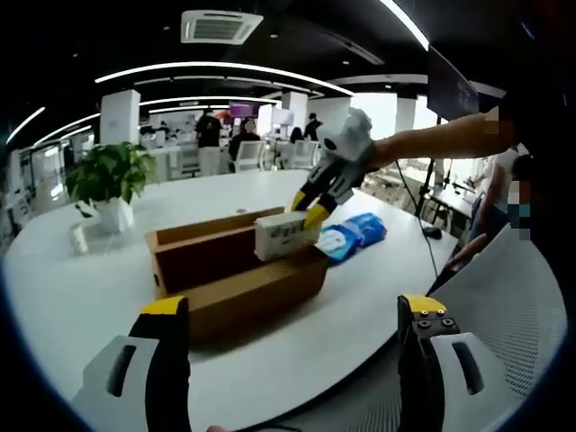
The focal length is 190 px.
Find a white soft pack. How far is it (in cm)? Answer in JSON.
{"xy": [286, 236], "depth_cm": 29.4}
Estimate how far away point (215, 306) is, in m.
0.212
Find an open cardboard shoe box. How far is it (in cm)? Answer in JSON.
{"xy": [243, 279], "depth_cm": 37.2}
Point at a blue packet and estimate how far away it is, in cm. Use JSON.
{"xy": [355, 234], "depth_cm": 51.3}
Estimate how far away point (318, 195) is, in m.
0.335
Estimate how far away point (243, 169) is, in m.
2.800
